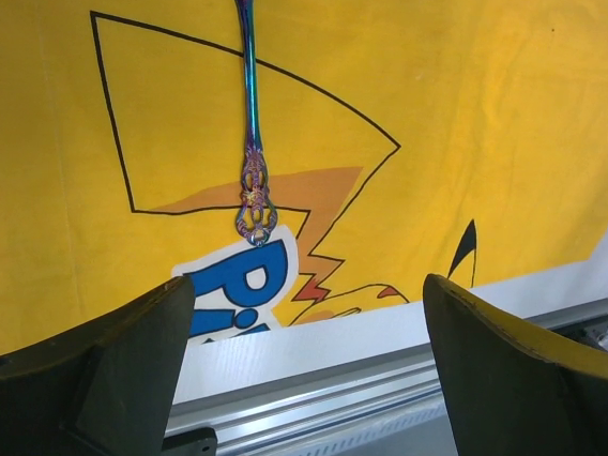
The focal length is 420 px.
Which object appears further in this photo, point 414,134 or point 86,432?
point 414,134

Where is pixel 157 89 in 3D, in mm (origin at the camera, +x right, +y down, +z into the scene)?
(-63, -60, 180)

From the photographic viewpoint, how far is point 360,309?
0.34 m

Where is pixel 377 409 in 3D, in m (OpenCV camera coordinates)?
(0.080, 0.199, 0.454)

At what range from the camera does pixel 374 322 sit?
0.36 m

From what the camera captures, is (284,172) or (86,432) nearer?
(86,432)

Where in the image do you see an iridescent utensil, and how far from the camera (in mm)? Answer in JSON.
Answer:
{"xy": [251, 102], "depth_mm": 201}

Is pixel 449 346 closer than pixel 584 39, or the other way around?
pixel 449 346

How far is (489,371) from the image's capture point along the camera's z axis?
9.3 cm

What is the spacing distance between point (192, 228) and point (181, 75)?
0.08 metres

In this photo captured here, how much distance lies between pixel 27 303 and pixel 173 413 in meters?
0.16

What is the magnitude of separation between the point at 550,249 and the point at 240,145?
1.184ft

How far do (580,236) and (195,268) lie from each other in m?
0.40

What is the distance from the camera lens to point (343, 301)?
320mm

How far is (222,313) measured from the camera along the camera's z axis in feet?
0.90

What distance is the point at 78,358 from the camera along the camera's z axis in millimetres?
76

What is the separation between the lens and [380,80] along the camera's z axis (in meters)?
0.23

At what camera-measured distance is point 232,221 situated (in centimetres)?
23.7
